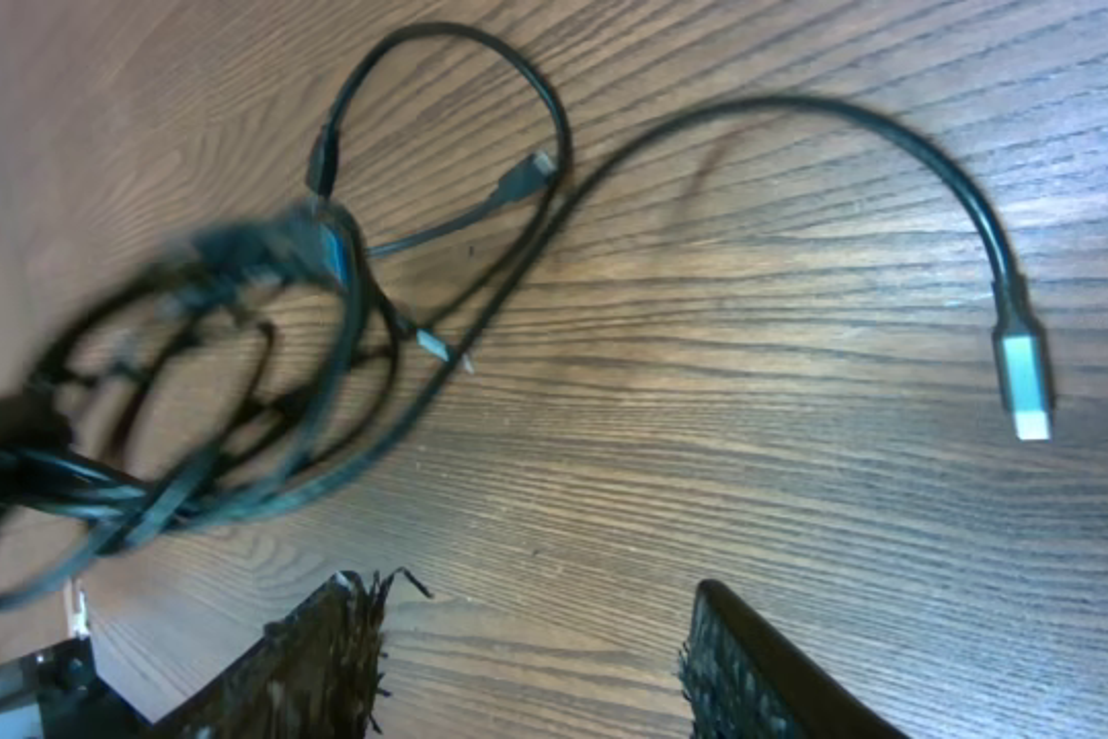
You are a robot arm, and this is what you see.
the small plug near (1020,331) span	41 mm
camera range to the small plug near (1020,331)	174 mm
